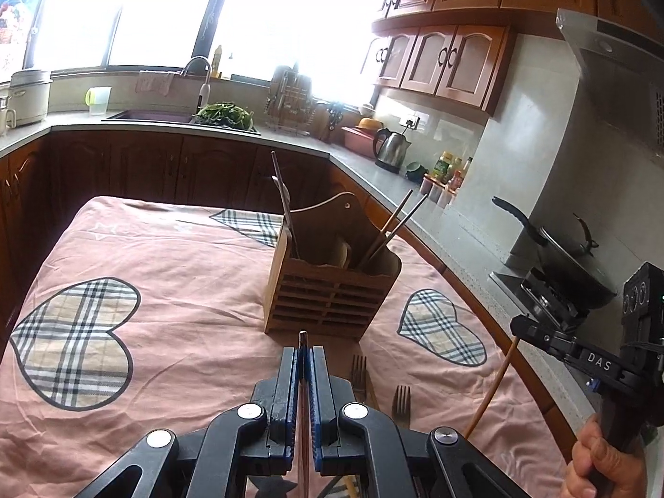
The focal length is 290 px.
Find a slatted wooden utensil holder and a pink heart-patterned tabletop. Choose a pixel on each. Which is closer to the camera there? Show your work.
Slatted wooden utensil holder: pixel (328, 296), depth ~ 35.6 cm
Pink heart-patterned tabletop: pixel (181, 349), depth ~ 30.9 cm
Depths: 30.9 < 35.6
Answer: pink heart-patterned tabletop
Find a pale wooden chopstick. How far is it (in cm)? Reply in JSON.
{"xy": [494, 388], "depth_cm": 19.4}
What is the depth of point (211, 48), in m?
1.405
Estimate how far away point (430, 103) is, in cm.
136.8
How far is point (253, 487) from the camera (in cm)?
20.9
